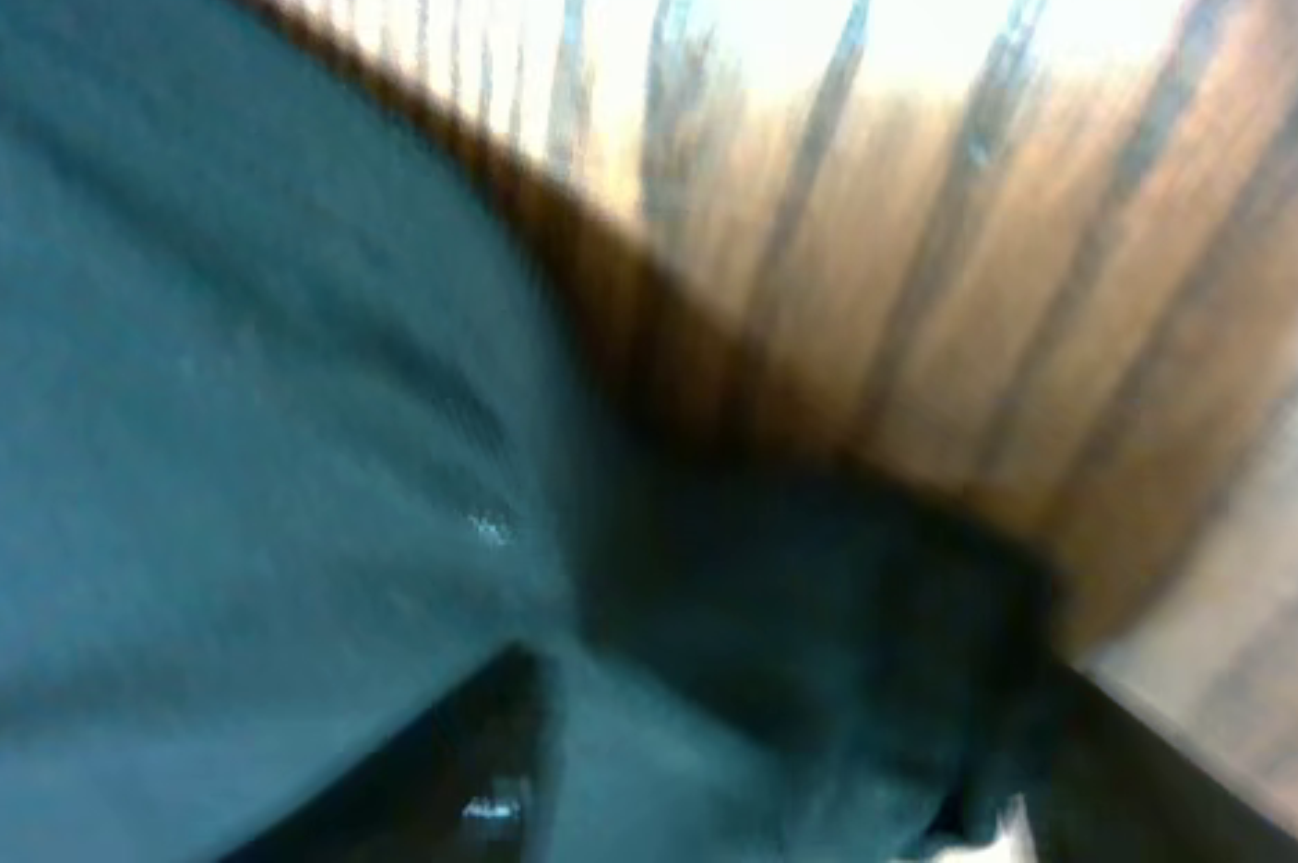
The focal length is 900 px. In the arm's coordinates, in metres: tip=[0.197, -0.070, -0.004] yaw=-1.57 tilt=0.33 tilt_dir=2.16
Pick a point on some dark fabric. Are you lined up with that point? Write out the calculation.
Dark fabric: at (283, 488)
Where the gripper would land: (776, 690)
Gap right in the image ~ -0.067 m
Gap up in the image ~ 0.005 m
Image right, in the arm's axes = (cos(yaw), sin(yaw)) = (cos(-1.57), sin(-1.57)) = (0.001, -1.000)
Image up, in the arm's axes = (-sin(yaw), cos(yaw)) = (1.000, 0.001)
Move = gap right * image right + gap up * image up = -0.067 * (0.001, -1.000) + 0.005 * (1.000, 0.001) = (0.005, 0.067) m
Goal = tip + move = (0.197, -0.070) + (0.005, 0.067) = (0.202, -0.003) m
Distance to move = sqrt(0.005**2 + 0.067**2) = 0.067 m
Lined up (within 0.02 m)? 0.067 >= 0.02, so no
